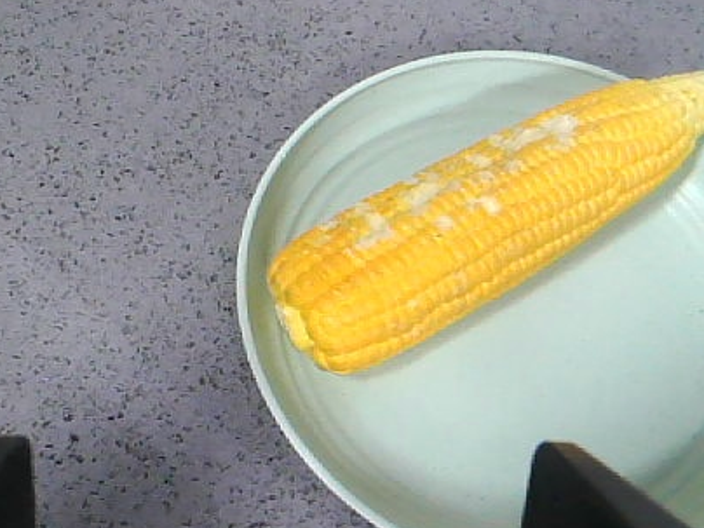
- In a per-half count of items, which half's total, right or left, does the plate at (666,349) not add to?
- Left
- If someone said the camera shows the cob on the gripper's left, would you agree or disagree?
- Disagree
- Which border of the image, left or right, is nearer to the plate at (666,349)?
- Right
